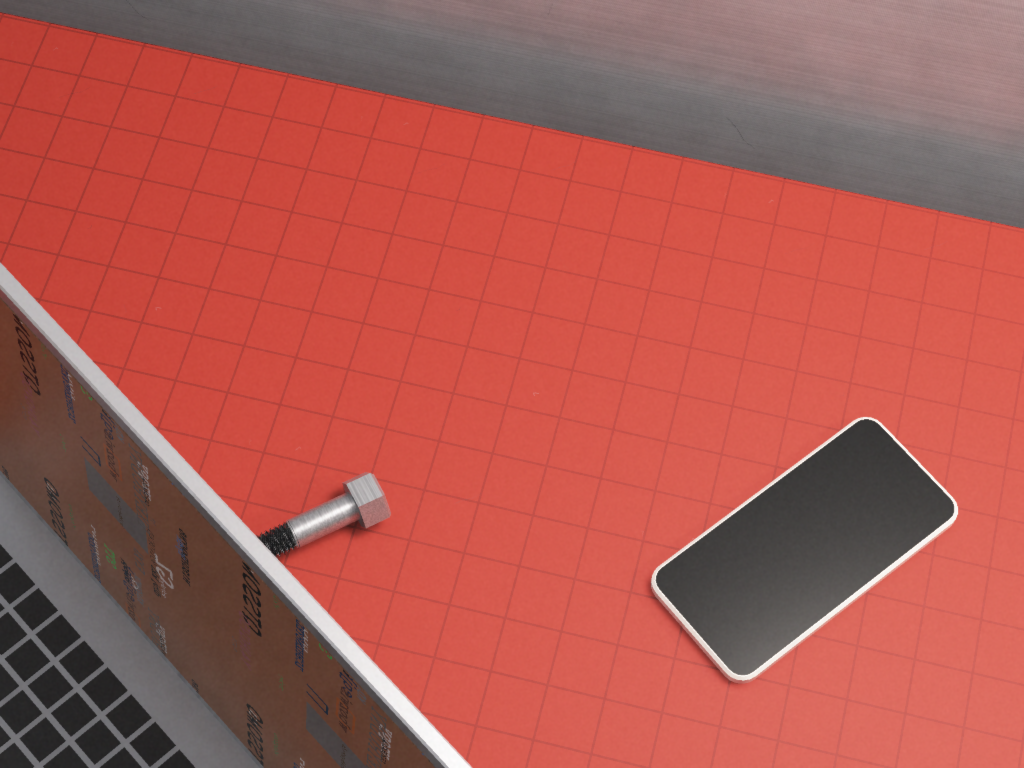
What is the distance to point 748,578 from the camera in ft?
3.502

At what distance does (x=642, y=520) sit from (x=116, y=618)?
272mm

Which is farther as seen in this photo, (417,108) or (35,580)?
(417,108)

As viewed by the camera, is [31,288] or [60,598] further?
[31,288]

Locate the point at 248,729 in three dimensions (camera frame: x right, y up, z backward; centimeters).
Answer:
(-12.4, -16.3, -99.1)

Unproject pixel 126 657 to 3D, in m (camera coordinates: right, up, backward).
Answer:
(-0.191, -0.136, -1.044)

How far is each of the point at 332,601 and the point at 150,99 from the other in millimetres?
330

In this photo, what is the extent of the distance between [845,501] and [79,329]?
42.1 cm

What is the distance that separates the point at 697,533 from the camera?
1.088 metres

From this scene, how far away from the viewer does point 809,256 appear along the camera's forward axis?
116.4 cm

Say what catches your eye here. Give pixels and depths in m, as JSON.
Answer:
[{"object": "bolt", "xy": [331, 515], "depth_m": 1.071}]

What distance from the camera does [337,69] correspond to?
1287 mm

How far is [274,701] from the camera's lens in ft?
3.045

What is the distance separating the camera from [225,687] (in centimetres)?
98.0

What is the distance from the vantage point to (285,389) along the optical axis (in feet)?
3.693

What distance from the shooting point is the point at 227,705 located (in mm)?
996

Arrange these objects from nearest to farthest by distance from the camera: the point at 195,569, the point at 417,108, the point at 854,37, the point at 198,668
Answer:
the point at 195,569, the point at 198,668, the point at 854,37, the point at 417,108

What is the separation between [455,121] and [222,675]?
1.253ft
